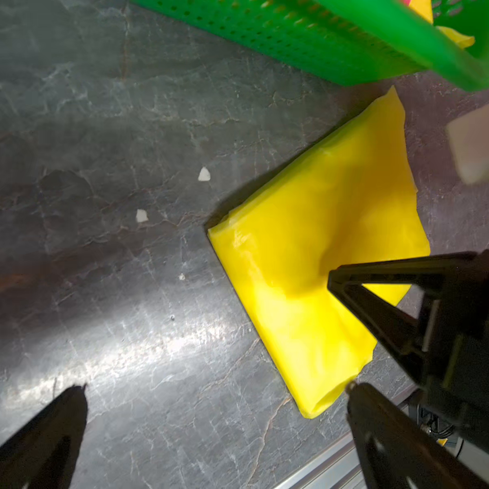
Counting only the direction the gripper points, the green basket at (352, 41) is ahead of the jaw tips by twelve centimetres.
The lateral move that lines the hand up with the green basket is eight centimetres right.
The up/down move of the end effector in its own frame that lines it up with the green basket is eleven centimetres up.
